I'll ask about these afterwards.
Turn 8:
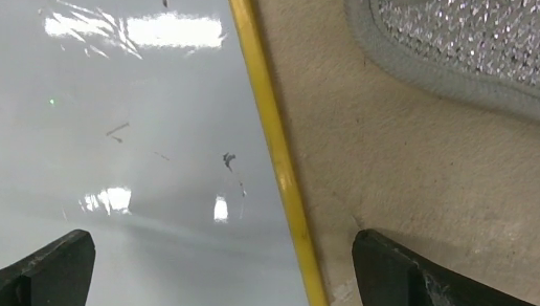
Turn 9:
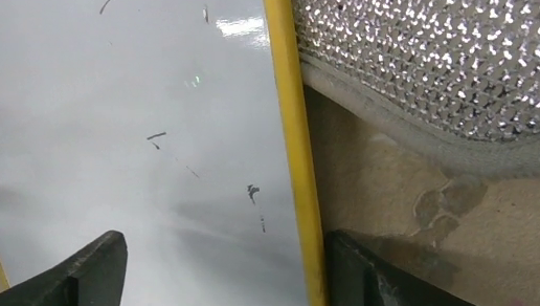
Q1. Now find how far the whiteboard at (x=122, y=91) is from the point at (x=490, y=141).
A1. ~122 millimetres

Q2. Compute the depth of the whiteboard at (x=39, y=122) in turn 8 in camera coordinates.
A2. ~159 millimetres

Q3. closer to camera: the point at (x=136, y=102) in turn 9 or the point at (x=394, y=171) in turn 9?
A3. the point at (x=394, y=171) in turn 9

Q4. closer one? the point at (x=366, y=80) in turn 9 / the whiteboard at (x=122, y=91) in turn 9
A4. the point at (x=366, y=80) in turn 9

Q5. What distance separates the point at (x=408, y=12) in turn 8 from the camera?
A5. ~132 millimetres

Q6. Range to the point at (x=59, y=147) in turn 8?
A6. ~160 millimetres

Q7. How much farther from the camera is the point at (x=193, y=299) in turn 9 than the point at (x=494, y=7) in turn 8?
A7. 53 millimetres

